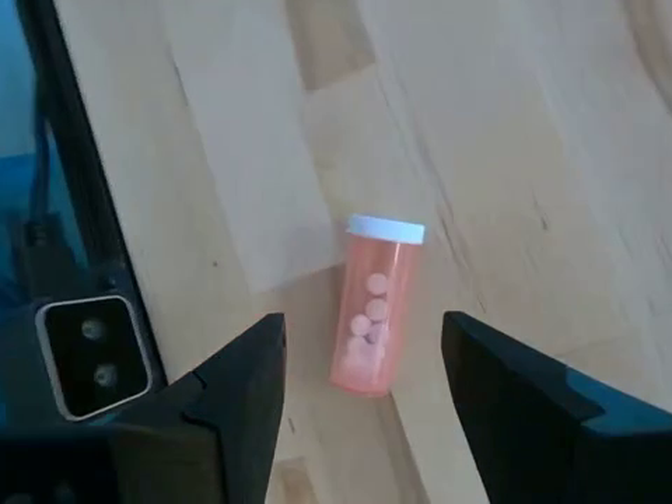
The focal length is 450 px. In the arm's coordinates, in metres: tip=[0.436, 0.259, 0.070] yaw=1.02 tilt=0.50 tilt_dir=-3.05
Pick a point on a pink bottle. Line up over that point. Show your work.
Pink bottle: at (371, 311)
Going straight down, the gripper lands at: (411, 308)
Offset right in the picture ≈ -0.015 m
Offset up in the picture ≈ -0.002 m
Picture right, in the arm's axes = (cos(yaw), sin(yaw)) = (cos(1.02), sin(1.02)) = (0.523, 0.852)
Picture up, in the arm's axes = (-sin(yaw), cos(yaw)) = (-0.852, 0.523)
Move = offset right × picture right + offset up × picture up = -0.015 × (0.523, 0.852) + (-0.002) × (-0.852, 0.523) = (-0.006, -0.014) m
Target = tip + move = (0.436, 0.259) + (-0.006, -0.014) = (0.430, 0.245) m
Distance to move = √((-0.006)² + (-0.014)²) = 0.015 m
Lined up before the move (within 0.02 m)? 0.015 < 0.02, so yes
